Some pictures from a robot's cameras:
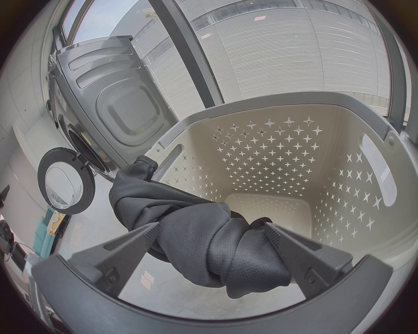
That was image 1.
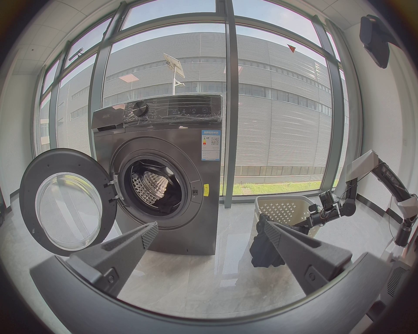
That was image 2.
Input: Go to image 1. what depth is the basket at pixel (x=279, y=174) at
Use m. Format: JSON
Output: {"answer_m": 0.297}
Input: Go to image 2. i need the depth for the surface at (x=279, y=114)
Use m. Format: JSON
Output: {"answer_m": 0.926}
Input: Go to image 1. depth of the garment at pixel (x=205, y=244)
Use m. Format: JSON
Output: {"answer_m": 0.079}
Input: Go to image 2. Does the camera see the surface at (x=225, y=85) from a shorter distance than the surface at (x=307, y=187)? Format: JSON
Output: {"answer": true}
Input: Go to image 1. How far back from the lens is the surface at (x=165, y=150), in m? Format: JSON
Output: {"answer_m": 0.242}
